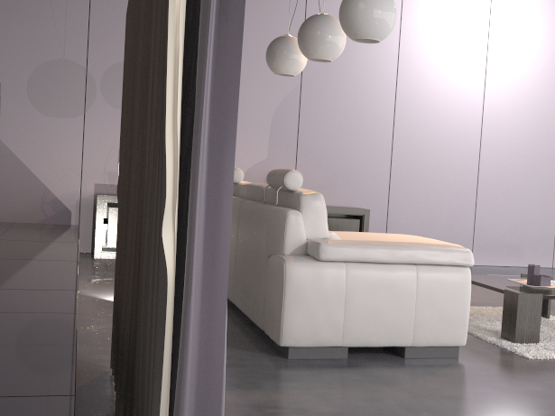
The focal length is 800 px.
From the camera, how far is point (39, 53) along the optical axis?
7286 mm

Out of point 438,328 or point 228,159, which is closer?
point 228,159

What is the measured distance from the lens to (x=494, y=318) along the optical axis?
4.95 meters

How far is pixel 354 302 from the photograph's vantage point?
3608 millimetres

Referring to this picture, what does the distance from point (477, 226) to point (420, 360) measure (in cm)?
493

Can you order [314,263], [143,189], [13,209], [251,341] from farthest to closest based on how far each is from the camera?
[13,209]
[251,341]
[314,263]
[143,189]

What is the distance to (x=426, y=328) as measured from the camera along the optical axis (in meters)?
3.70

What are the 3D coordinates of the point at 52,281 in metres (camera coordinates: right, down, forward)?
(-0.97, 0.32, 3.55)

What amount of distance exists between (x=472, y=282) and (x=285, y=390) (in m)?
1.99

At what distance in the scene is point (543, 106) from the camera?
27.8ft

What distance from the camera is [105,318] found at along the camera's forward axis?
433 cm

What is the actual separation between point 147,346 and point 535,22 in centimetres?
770

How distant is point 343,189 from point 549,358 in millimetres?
4306

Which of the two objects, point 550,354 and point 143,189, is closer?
point 143,189

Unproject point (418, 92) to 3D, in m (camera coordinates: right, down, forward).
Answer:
(1.45, -1.19, 8.14)

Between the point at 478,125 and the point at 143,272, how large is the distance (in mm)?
7011

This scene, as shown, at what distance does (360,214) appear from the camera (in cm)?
763

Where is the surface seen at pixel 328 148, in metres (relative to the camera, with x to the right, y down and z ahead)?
(0.51, -0.59, 7.95)

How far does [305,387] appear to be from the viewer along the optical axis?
3121 millimetres

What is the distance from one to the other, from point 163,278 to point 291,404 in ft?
5.01

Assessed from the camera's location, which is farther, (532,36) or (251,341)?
(532,36)

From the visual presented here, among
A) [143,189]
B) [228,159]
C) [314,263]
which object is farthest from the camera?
[314,263]

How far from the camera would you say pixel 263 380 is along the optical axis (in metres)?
3.20
